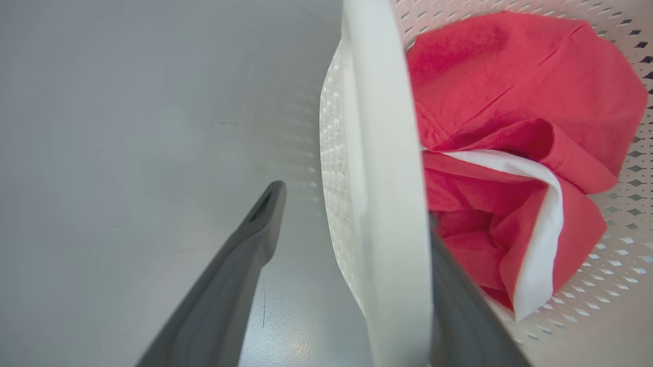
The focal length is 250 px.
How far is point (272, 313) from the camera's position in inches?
8.10

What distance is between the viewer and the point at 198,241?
0.609ft

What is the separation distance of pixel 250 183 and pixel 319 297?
11.6cm

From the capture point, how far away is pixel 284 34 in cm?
19.7

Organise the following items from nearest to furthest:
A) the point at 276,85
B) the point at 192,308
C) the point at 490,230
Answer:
the point at 192,308 < the point at 490,230 < the point at 276,85

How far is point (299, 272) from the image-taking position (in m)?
0.210

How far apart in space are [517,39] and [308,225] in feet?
0.631

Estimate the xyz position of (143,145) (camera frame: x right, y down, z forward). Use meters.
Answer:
(-0.128, -0.021, 0.172)

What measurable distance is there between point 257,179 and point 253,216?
0.113 metres

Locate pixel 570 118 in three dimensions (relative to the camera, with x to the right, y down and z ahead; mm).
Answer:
(162, -38, 159)

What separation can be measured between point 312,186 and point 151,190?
118 mm

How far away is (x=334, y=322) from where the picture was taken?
223mm

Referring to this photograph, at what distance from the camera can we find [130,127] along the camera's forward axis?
6.65 inches

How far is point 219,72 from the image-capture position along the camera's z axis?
0.606ft

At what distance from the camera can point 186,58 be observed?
177 mm

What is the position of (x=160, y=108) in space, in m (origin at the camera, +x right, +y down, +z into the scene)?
(-0.117, -0.047, 0.174)

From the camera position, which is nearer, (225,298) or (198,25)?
(225,298)

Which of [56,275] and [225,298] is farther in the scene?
[56,275]

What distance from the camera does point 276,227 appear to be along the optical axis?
0.301ft

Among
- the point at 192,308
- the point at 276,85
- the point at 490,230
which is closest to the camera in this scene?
the point at 192,308

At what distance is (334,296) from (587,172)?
0.204 meters

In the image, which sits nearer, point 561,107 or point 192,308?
point 192,308

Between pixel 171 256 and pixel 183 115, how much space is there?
0.340 feet
